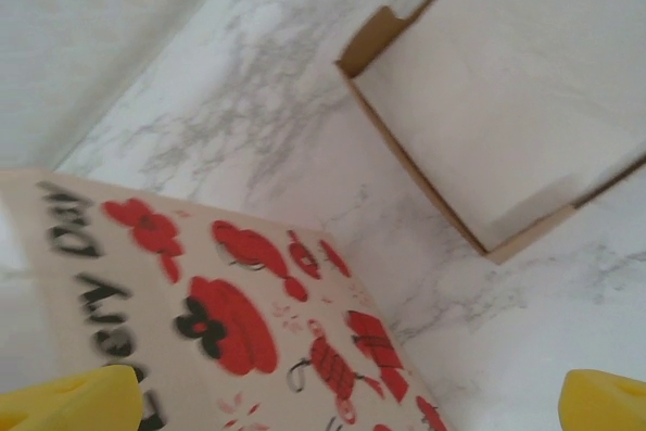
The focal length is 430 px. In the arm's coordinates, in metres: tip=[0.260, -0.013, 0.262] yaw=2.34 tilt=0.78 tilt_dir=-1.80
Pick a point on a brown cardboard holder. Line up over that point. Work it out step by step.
Brown cardboard holder: at (382, 29)
Spot straight below the gripper: (516, 335)
Gap right in the picture ≈ -0.080 m
Gap up in the picture ≈ 0.246 m
Picture right, in the arm's axes = (cos(yaw), sin(yaw)) = (cos(2.34), sin(2.34)) = (-0.696, 0.718)
Picture up, in the arm's axes = (-sin(yaw), cos(yaw)) = (-0.718, -0.696)
Move = gap right × picture right + gap up × picture up = -0.080 × (-0.696, 0.718) + 0.246 × (-0.718, -0.696) = (-0.121, -0.229) m
Goal = tip + move = (0.260, -0.013) + (-0.121, -0.229) = (0.139, -0.242) m
Distance to move = √((-0.121)² + (-0.229)²) = 0.259 m
Lined up before the move (within 0.02 m)? 0.259 ≥ 0.02, so no
